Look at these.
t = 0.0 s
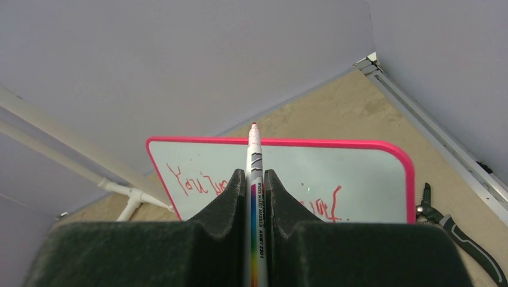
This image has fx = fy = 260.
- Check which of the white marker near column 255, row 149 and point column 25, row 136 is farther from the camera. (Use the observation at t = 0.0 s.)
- point column 25, row 136
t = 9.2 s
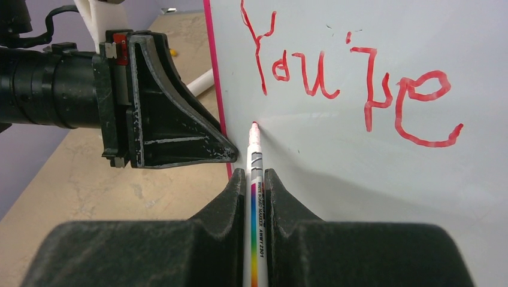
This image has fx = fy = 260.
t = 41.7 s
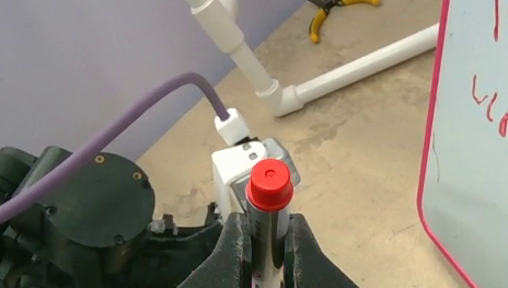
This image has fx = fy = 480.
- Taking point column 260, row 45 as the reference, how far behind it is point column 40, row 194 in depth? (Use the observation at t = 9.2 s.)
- 34.4 cm
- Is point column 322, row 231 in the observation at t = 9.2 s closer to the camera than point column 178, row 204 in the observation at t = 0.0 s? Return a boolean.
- true
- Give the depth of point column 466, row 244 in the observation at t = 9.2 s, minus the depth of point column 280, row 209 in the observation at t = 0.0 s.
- 3.0 cm
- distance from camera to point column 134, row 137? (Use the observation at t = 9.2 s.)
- 19.8 cm
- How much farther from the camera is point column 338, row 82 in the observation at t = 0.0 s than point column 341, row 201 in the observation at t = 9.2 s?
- 50.1 cm
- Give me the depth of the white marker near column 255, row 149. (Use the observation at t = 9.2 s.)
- 16.7 cm
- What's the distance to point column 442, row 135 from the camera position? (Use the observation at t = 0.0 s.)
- 47.3 cm
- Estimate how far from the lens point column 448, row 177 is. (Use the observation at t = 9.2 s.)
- 12.0 cm
